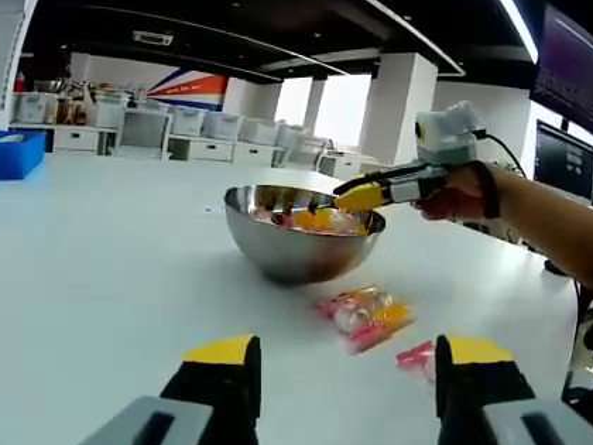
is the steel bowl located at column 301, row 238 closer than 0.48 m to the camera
Yes.
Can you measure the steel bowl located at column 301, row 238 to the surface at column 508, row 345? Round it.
Approx. 0.26 m.
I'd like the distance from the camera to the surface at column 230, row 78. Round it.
Approx. 6.43 m.
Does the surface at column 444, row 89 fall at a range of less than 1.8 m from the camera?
No.
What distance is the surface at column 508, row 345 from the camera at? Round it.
Approx. 0.25 m.
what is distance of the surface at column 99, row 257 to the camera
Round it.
Approx. 0.31 m.
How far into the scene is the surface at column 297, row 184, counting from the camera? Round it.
Approx. 1.01 m.
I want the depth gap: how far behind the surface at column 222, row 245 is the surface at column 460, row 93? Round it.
Approx. 3.81 m.
